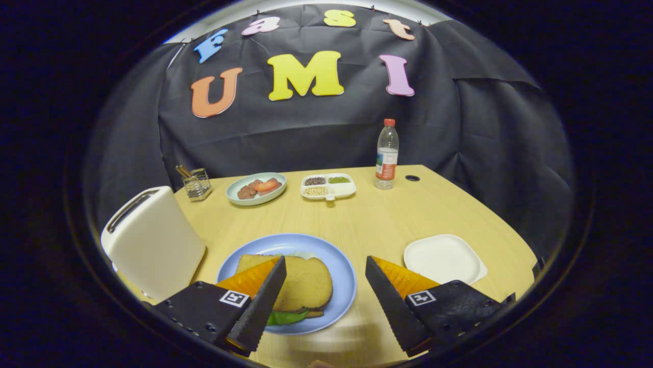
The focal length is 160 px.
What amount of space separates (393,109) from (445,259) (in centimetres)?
77.7

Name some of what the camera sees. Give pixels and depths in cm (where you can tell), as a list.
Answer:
- greens (285, 317)
- blue plate (343, 266): 20.8 cm

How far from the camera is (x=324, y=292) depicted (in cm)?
14.8

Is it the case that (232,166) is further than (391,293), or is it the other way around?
(232,166)

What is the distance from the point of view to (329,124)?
0.71 metres

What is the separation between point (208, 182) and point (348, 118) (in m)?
0.68

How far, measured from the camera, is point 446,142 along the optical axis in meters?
0.75

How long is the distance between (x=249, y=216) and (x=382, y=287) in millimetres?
370

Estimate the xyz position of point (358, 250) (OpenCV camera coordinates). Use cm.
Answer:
(4.7, 12.4, 26.6)

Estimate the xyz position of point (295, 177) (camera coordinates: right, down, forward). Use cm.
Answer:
(-13.8, -4.6, 62.6)

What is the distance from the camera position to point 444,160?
80.2 cm

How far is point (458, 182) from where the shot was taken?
797mm

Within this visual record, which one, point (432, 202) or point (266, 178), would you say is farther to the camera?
point (266, 178)

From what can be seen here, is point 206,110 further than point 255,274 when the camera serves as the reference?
Yes

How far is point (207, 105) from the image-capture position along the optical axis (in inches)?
22.19

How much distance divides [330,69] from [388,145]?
570mm

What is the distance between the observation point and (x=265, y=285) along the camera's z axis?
0.282ft

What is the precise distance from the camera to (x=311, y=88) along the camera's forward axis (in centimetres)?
63.1
